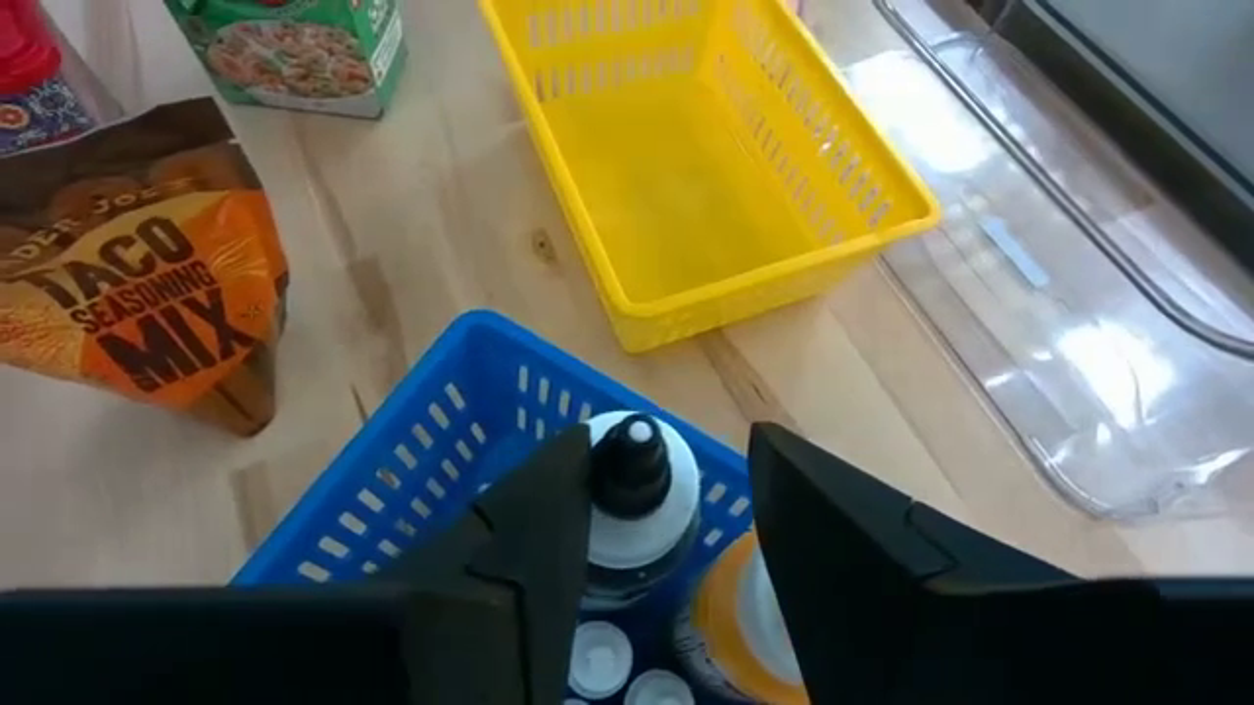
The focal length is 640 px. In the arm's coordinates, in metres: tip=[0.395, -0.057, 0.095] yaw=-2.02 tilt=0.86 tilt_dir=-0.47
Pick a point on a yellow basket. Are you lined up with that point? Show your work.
Yellow basket: pixel (686, 165)
Spot straight below the gripper: (682, 463)
Offset right in the picture ≈ 0.019 m
Offset up in the picture ≈ 0.167 m
Picture right, in the arm's axes = (cos(yaw), sin(yaw)) = (cos(-2.02), sin(-2.02)) = (-0.434, -0.901)
Picture up, in the arm's axes = (-sin(yaw), cos(yaw)) = (0.901, -0.434)
Move = offset right * picture right + offset up * picture up = 0.019 * (-0.434, -0.901) + 0.167 * (0.901, -0.434) = (0.142, -0.090) m
Target = tip + move = (0.395, -0.057) + (0.142, -0.090) = (0.537, -0.147) m
Length of the move = sqrt(0.142^2 + (-0.090)^2) = 0.168 m
Lined up (within 0.02 m)? 0.168 >= 0.02, so no
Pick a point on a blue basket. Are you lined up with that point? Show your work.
Blue basket: pixel (394, 480)
Spot straight below the gripper: (682, 463)
Offset right in the picture ≈ -0.070 m
Offset up in the picture ≈ 0.015 m (measured parallel to the ground, though from here the point appears below the landing spot)
Picture right, in the arm's axes = (cos(yaw), sin(yaw)) = (cos(-2.02), sin(-2.02)) = (-0.434, -0.901)
Picture up, in the arm's axes = (-sin(yaw), cos(yaw)) = (0.901, -0.434)
Move = offset right * picture right + offset up * picture up = -0.070 * (-0.434, -0.901) + 0.015 * (0.901, -0.434) = (0.044, 0.057) m
Target = tip + move = (0.395, -0.057) + (0.044, 0.057) = (0.439, 0.000) m
Length of the move = sqrt(0.044^2 + 0.057^2) = 0.072 m
Lined up (within 0.02 m)? 0.072 >= 0.02, so no
